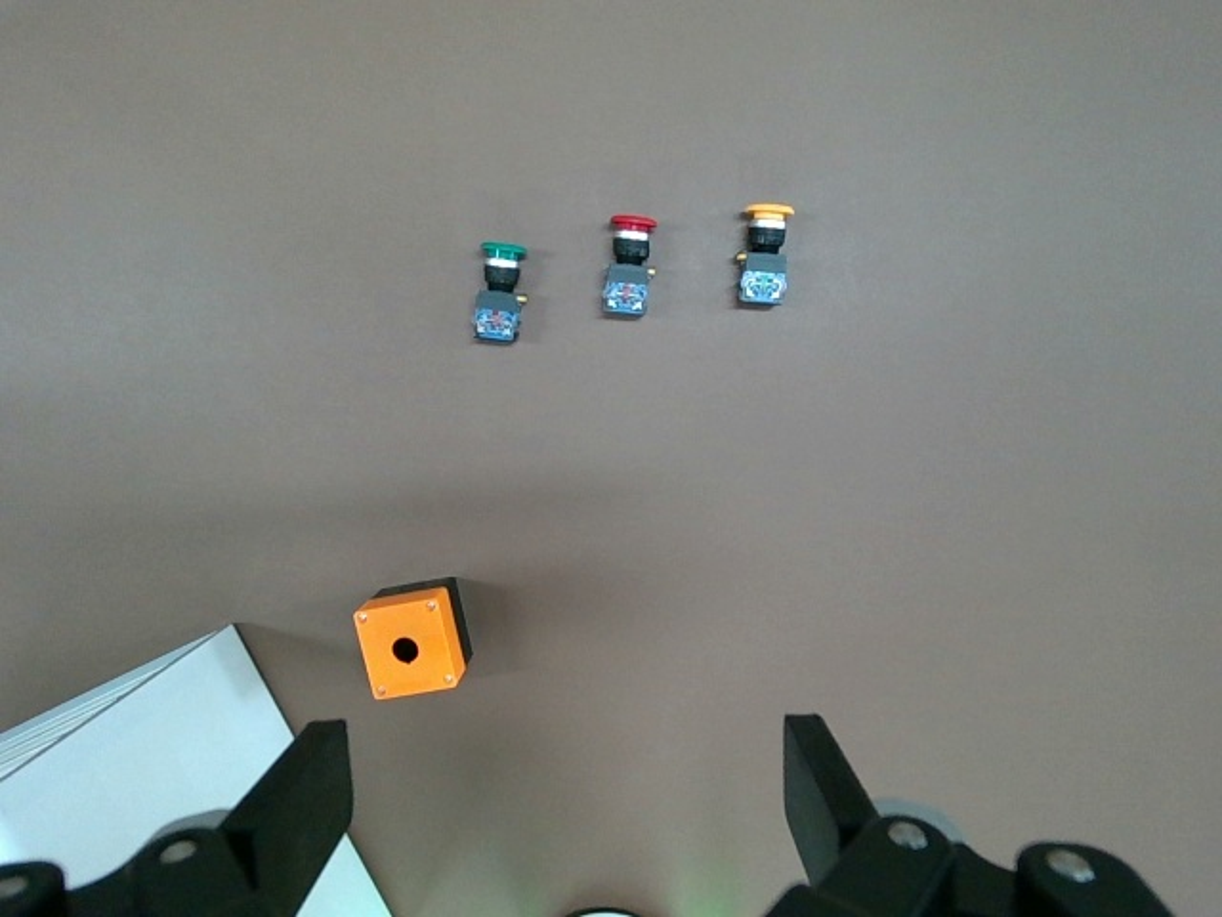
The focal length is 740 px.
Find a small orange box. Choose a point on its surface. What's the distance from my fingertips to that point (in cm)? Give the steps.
Where the fingertips would meet: at (566, 730), depth ~ 16.4 cm
Small orange box: at (413, 635), depth ~ 60.3 cm
Forward = object depth - fingertip depth = 60.3 - 16.4 = 43.9 cm
Right of the fingertips ~ -15.4 cm
Down from the fingertips ~ 8.2 cm
Total distance = sqrt(forward**2 + right**2 + down**2) = sqrt(43.9**2 + (-15.4)**2 + 8.2**2) = 47.2 cm
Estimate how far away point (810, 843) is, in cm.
12.6
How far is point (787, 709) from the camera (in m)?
0.670
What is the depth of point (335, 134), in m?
0.608
